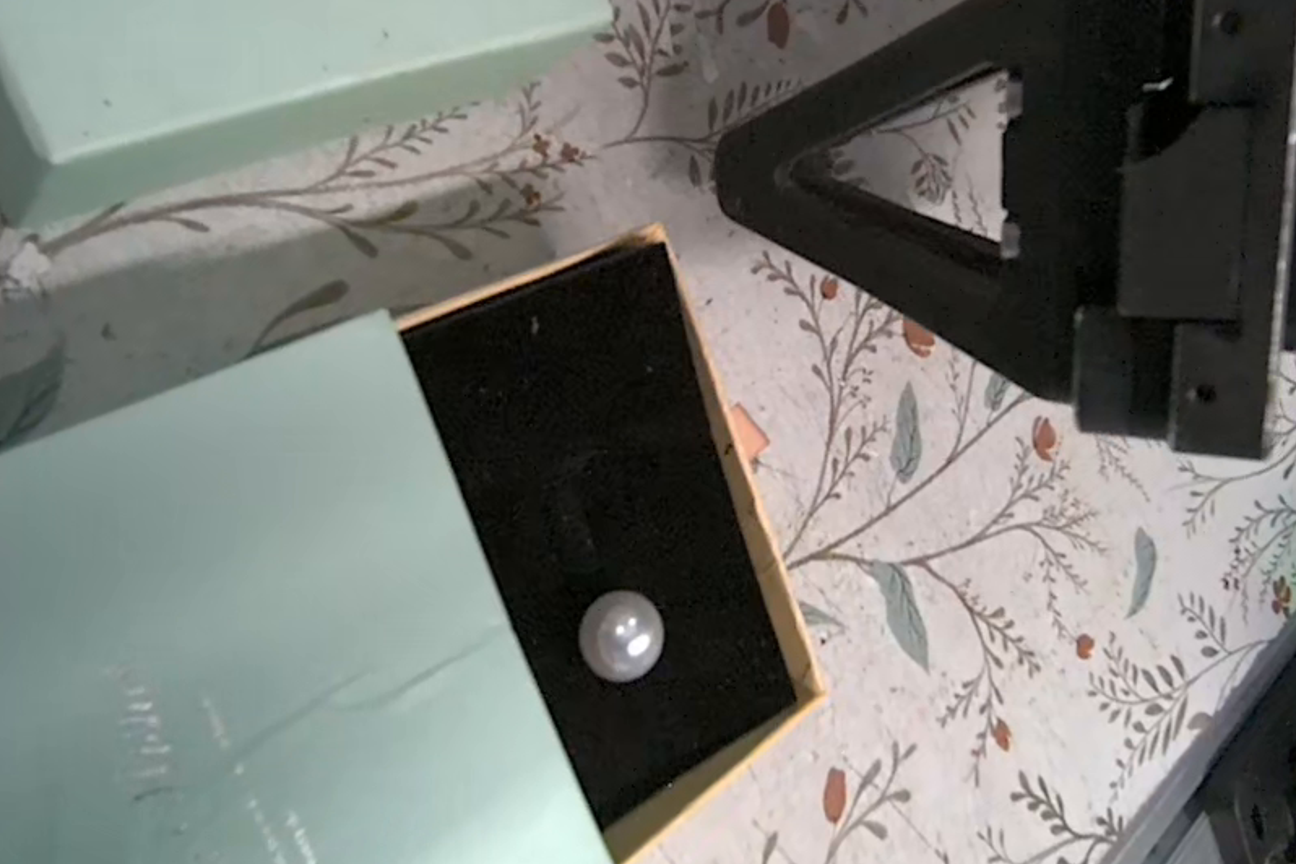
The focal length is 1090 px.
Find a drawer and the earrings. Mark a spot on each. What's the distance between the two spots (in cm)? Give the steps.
Drawer: pixel (554, 397), depth ~ 17.7 cm
Earrings: pixel (619, 635), depth ~ 17.5 cm
Difference in the image plane ~ 3.7 cm
Depth difference = 17.7 - 17.5 = 0.2 cm
Total distance = sqrt(difference in the image plane**2 + depth difference**2) = sqrt(3.7**2 + 0.2**2) = 3.7 cm
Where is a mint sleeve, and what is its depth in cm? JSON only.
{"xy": [0, 765], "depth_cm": 12.2}
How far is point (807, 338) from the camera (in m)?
0.26
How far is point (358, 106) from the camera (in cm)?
17.0
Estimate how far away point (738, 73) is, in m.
0.25
